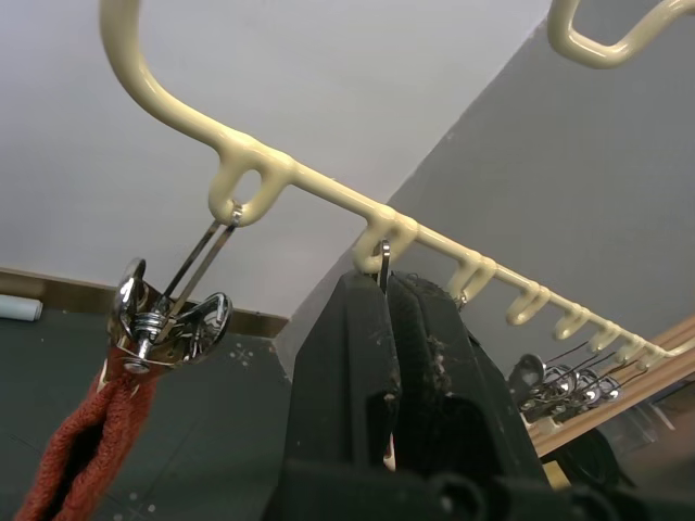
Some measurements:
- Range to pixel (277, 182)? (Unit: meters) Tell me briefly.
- Pixel (277, 182) has a depth from the camera of 0.103 meters.
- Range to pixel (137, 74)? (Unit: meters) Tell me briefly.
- Pixel (137, 74) lies at roughly 0.081 meters from the camera.
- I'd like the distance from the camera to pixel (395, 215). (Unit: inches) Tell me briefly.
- Pixel (395, 215) is at a depth of 4.4 inches.
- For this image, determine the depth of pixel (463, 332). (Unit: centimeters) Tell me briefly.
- From the viewpoint of this photo, pixel (463, 332) is 7.4 centimeters away.
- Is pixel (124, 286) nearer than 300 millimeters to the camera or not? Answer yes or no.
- yes
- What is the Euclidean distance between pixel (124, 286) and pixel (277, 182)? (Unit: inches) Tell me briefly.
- A string stretched from pixel (124, 286) to pixel (277, 182) would measure 3.9 inches.
